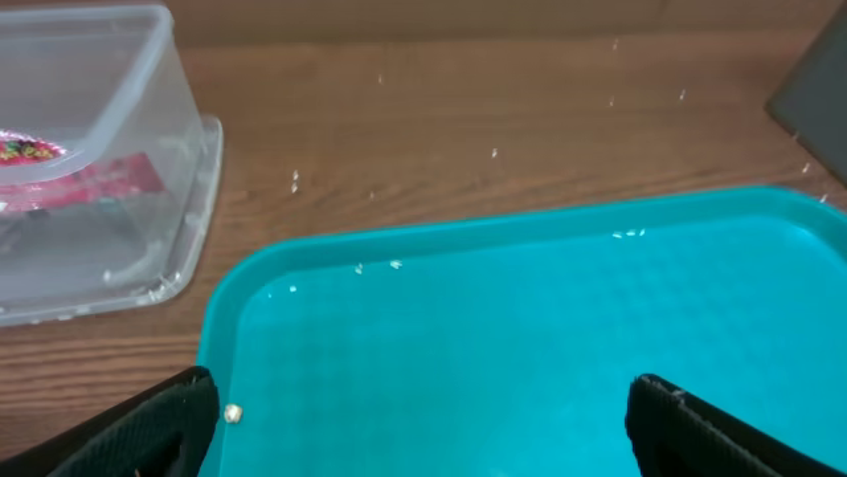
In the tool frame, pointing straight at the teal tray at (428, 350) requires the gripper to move down.
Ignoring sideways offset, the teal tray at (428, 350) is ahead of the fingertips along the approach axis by 11.5 cm.
